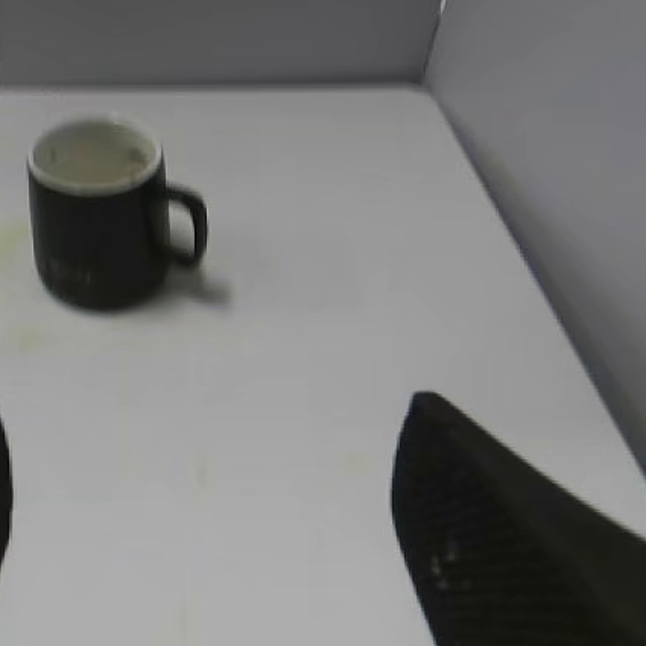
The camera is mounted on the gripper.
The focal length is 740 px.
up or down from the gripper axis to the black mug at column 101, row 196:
down
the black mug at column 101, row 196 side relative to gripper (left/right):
left
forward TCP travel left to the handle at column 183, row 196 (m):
0.328
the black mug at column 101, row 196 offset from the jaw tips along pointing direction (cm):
30.4
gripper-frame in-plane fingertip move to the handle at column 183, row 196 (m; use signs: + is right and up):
-0.008, -0.052
